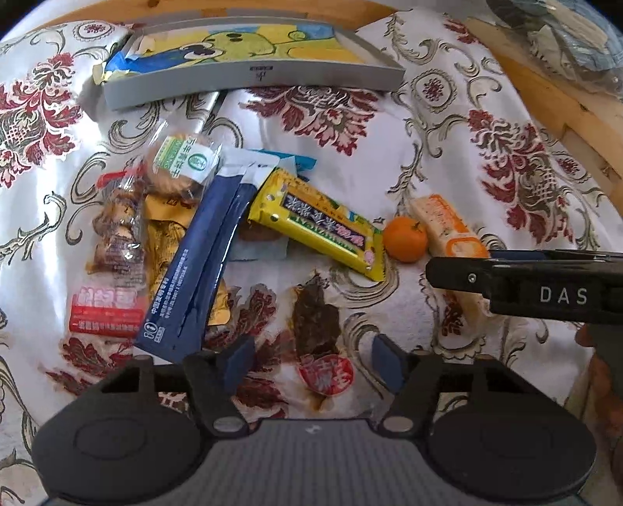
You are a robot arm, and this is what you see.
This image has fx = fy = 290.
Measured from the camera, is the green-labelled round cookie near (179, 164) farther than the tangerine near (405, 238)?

no

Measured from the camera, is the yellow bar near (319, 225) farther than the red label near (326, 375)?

yes

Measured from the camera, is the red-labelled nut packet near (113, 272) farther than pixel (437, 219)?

no

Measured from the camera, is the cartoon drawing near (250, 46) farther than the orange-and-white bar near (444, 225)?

yes

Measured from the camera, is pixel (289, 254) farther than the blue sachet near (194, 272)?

yes

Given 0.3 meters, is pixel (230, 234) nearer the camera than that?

yes

